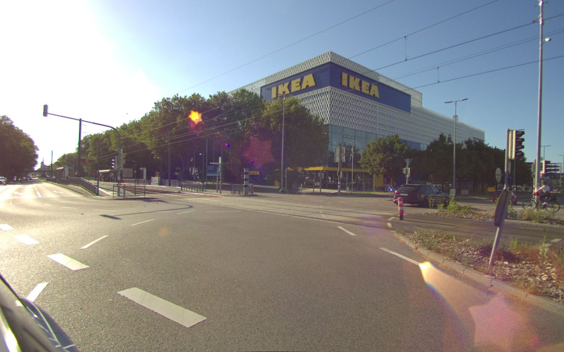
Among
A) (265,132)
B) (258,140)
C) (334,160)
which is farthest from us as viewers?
(258,140)

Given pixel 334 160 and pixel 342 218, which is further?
pixel 334 160

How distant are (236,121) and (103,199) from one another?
3847 cm

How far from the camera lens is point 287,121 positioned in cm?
5158

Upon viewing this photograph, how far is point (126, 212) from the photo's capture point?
13.4 m

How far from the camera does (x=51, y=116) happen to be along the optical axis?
2099cm

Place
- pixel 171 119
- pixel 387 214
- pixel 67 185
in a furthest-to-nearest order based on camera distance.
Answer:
1. pixel 171 119
2. pixel 67 185
3. pixel 387 214

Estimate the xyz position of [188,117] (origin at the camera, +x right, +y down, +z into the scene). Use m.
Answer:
(-19.08, -11.97, 62.73)

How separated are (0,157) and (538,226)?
360 ft

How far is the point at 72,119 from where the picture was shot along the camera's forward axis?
71.4ft

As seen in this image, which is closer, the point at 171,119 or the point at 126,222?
the point at 126,222

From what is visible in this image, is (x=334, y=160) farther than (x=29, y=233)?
Yes

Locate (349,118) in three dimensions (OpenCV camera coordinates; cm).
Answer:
(1823, -1405, 7447)

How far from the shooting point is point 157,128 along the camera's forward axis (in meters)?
66.4

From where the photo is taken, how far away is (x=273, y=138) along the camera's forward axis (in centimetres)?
5053

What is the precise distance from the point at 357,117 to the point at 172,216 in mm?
71178

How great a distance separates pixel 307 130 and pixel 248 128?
14563mm

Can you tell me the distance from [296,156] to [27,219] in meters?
42.7

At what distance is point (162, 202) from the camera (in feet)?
63.4

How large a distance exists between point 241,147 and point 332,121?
2531 centimetres

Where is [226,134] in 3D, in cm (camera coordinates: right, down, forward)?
(-1018, -797, 5897)

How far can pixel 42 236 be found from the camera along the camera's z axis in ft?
25.6

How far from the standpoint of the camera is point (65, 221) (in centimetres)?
1059
